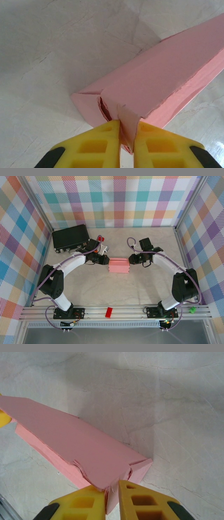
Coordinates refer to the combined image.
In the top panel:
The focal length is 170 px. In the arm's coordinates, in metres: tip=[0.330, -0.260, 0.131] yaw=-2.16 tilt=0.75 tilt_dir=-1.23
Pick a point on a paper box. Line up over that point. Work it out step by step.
Paper box: at (174, 66)
Spot straight below the gripper: (83, 111)
Error right in the picture ≈ 0.027 m
Error up in the picture ≈ 0.036 m
Picture right, in the arm's axes = (cos(yaw), sin(yaw)) = (cos(-2.16), sin(-2.16)) = (-0.556, -0.831)
Picture up, in the arm's axes = (-sin(yaw), cos(yaw)) = (0.831, -0.556)
Move = error right × picture right + error up × picture up = 0.027 × (-0.556, -0.831) + 0.036 × (0.831, -0.556) = (0.015, -0.042) m
Target = tip + move = (0.330, -0.260) + (0.015, -0.042) = (0.345, -0.302) m
Length of the move = √(0.015² + (-0.042)²) = 0.045 m
Lined up before the move (within 0.02 m)? 0.045 ≥ 0.02, so no
